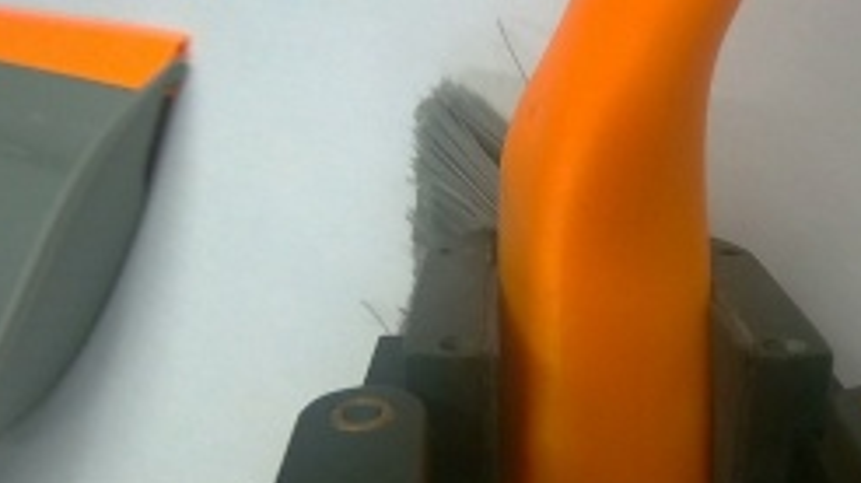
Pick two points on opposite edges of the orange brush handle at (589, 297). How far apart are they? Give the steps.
Physical size ≈ 2.2 cm
Edges: (504, 288), (705, 311)
Size in the image = √((705 − 504)² + (311 − 288)²) = 202 px
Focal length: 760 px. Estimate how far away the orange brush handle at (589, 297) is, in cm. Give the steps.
Distance = focal length × physical size / size in the image = 760 × 2.2 / 202 = 8.3 cm
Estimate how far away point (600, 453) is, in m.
0.079
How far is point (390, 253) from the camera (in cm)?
15.0
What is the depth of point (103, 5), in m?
0.206
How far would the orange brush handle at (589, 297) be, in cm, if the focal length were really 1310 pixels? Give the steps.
Distance = focal length × physical size / size in the image = 1310 × 2.2 / 202 = 14.3 cm
